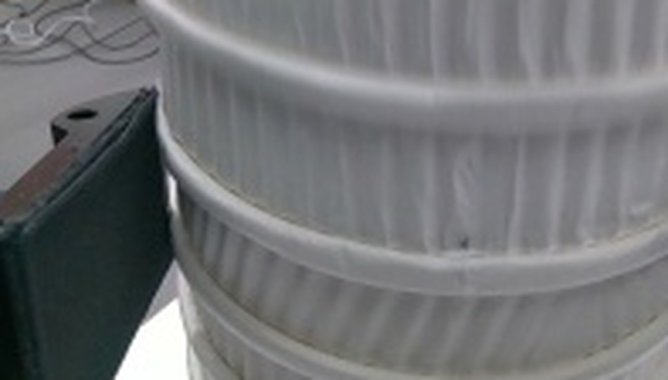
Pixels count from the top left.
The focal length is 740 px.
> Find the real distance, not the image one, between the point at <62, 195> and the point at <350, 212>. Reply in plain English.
Close to 31 mm.
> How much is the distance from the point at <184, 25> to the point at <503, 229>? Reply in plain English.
Roughly 33 mm.
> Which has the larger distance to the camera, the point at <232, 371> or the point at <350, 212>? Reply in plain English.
It's the point at <232, 371>.
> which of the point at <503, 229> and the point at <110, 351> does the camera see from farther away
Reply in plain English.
The point at <110, 351> is further.
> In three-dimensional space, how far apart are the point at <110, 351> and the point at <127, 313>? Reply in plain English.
Best guess: 5 mm.
